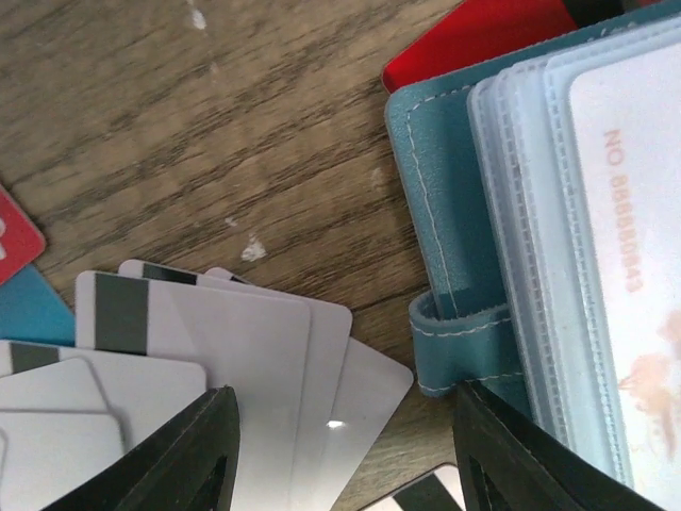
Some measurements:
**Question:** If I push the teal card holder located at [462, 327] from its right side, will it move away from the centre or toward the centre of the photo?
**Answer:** Toward the centre

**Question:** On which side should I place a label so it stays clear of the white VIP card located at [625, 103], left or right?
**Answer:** Left

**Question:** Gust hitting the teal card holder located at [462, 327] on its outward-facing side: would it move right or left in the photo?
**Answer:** Left

